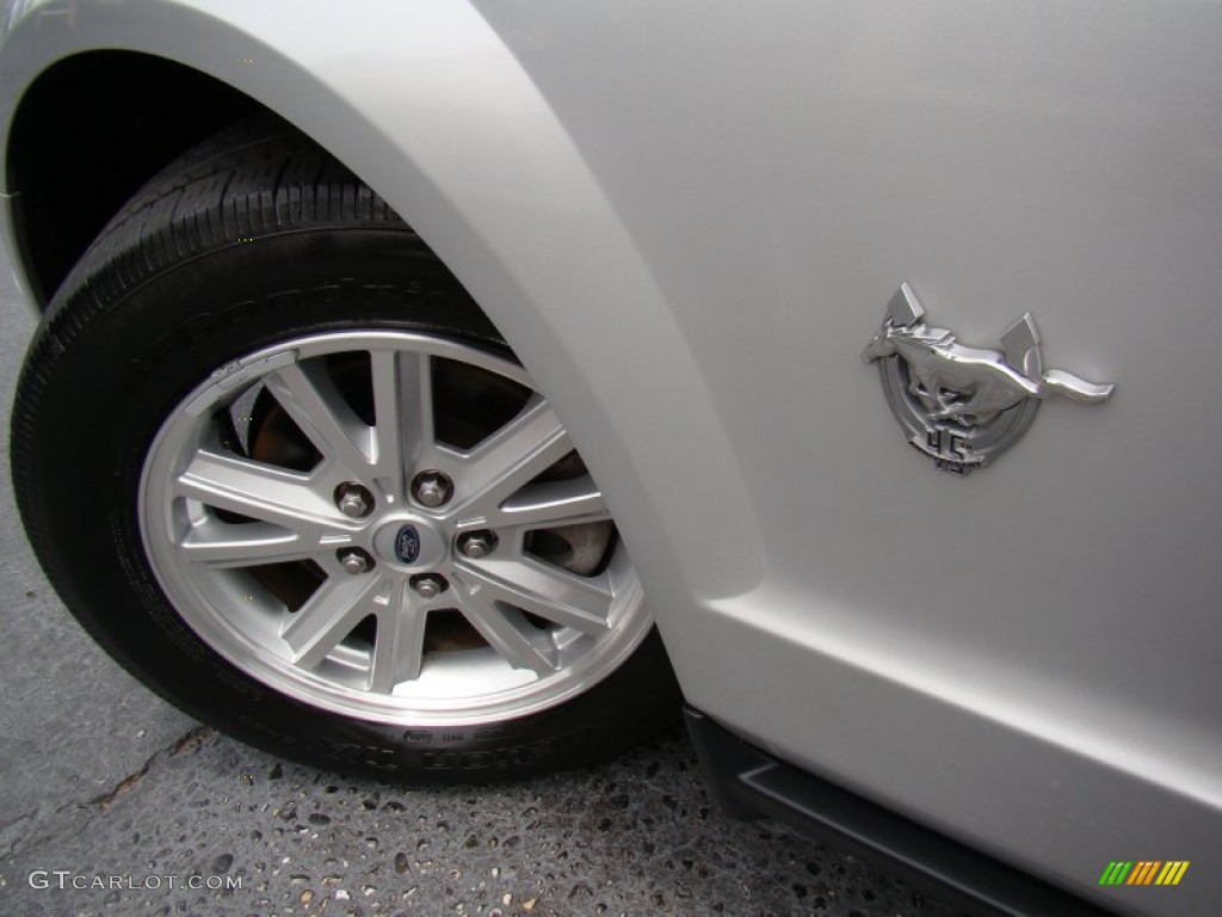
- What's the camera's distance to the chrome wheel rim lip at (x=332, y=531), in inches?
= 51.5
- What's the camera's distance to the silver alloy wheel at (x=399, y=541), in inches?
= 51.2
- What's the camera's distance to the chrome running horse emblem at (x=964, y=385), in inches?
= 38.0
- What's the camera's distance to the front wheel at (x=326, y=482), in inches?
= 50.9
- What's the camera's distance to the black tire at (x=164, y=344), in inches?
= 47.8
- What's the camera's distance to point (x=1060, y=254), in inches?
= 36.3
